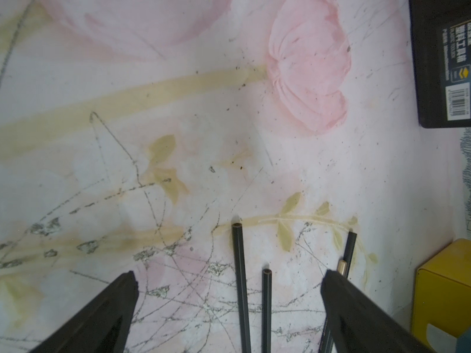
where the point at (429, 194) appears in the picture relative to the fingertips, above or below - above
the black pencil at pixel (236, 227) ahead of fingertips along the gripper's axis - 4.6 cm
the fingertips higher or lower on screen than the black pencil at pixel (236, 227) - lower
